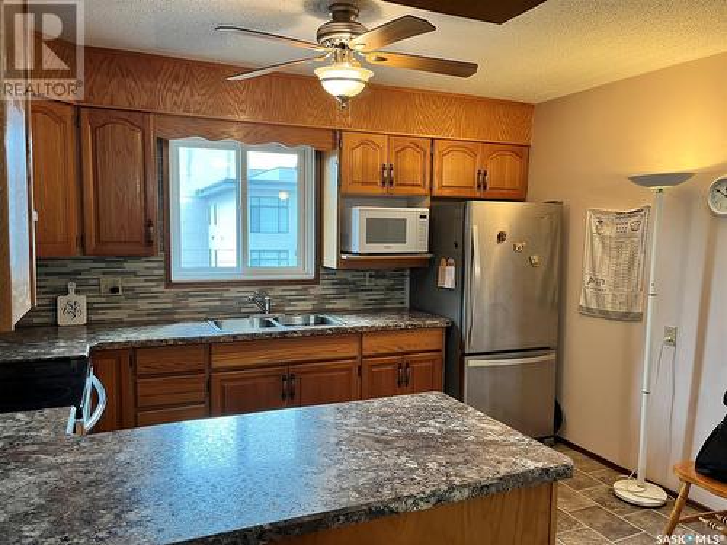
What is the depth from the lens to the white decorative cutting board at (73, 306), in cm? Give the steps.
Edges: (71, 281), (71, 325)
Real size across the view ≈ 26.3 cm
Size in the image = 325 - 281 = 44 px
Focal length ≈ 530 px
Depth = focal length · real size / size in the image = 530 · 26.3 / 44 = 316.8 cm
